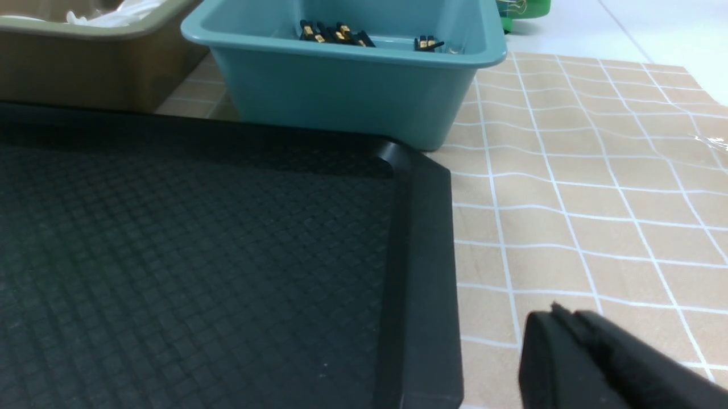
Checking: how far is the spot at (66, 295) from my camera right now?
about 29.8 centimetres
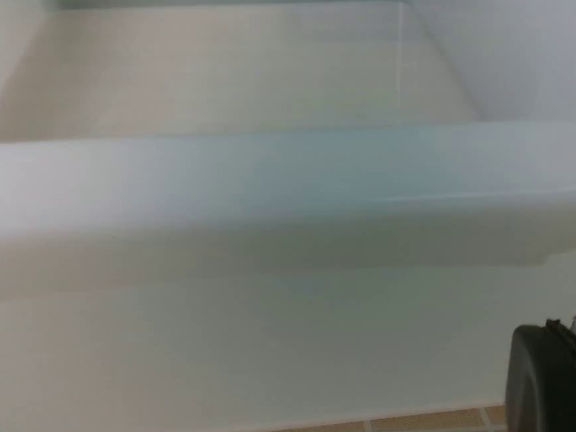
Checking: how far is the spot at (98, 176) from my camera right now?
about 12.9 centimetres
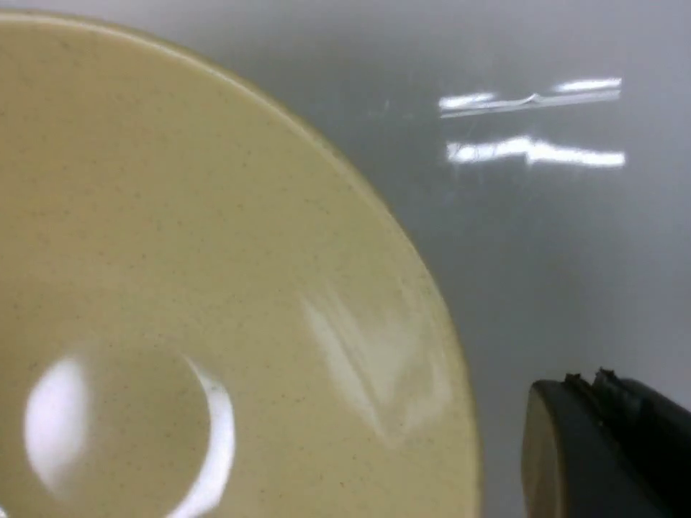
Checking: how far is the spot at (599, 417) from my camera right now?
about 10.0 centimetres
